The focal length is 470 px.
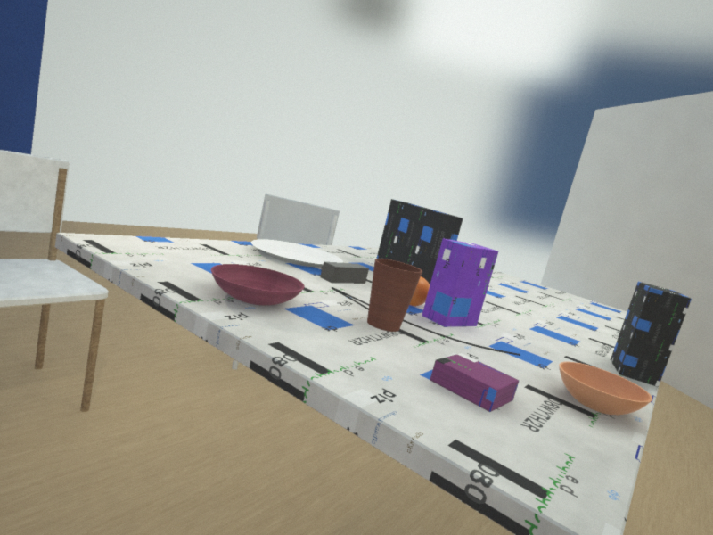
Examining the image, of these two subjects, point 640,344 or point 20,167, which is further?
point 20,167

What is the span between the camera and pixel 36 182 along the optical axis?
5.605 feet

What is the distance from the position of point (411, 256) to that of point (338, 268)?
26.6cm

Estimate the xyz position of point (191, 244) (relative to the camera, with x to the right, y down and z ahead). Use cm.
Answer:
(-36.6, -5.0, 103.6)

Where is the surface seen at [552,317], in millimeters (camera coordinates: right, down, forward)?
(502, 129, 1202)

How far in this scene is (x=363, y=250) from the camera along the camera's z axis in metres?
1.60

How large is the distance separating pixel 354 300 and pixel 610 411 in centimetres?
45.1

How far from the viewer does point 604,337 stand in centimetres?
111.5

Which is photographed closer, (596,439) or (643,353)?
(596,439)

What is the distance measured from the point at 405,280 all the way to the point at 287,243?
0.59 meters

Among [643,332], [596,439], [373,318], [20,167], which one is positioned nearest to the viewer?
[596,439]

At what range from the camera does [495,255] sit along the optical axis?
892 millimetres

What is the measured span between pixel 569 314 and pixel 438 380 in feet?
2.92

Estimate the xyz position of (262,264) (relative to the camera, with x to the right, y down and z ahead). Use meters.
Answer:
(-0.204, -0.007, 1.013)

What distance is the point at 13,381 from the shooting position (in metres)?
1.78

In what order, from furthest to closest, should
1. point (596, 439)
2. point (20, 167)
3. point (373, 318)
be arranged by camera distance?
point (20, 167) → point (373, 318) → point (596, 439)

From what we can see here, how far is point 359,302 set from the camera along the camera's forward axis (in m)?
0.89

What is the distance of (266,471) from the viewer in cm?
161.5

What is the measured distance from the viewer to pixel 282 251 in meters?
1.20

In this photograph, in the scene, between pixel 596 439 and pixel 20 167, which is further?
pixel 20 167

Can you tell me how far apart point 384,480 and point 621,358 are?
1.14m

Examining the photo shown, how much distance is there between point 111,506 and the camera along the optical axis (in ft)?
4.30

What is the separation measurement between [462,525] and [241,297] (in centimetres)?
132.0
